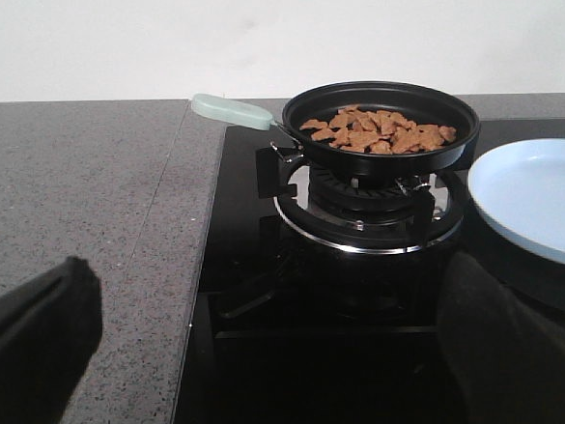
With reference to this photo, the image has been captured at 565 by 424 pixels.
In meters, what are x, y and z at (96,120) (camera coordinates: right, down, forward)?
(-0.243, -0.120, 0.617)

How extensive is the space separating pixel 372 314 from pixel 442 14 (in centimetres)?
46.1

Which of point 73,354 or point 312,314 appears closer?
point 73,354

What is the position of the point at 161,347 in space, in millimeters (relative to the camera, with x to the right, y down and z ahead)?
(-80, 90, 320)

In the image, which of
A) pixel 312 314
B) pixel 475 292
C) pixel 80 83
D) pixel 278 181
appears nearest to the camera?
pixel 475 292

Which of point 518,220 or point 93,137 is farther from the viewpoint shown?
point 93,137

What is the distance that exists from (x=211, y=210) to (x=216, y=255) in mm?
70

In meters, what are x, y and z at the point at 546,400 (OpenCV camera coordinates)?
(0.041, 0.029, 0.075)

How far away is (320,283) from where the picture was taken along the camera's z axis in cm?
36.1

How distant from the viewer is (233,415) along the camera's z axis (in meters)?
0.28

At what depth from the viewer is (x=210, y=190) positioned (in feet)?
1.56

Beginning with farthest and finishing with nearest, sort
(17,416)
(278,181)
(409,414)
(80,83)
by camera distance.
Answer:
(80,83) > (278,181) > (409,414) > (17,416)

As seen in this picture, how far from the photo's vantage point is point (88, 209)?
45.3cm

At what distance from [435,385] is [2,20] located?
0.65 meters

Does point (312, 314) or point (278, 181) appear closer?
point (312, 314)

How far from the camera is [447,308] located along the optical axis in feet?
0.34

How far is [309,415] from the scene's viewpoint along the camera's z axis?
27.4cm

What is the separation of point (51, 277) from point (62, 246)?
0.35m

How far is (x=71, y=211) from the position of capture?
45.0cm

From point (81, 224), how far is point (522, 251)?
380 mm

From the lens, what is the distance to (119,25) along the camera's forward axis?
614 millimetres

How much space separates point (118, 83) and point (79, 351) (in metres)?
0.64

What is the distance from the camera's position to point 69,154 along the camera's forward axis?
0.54 m
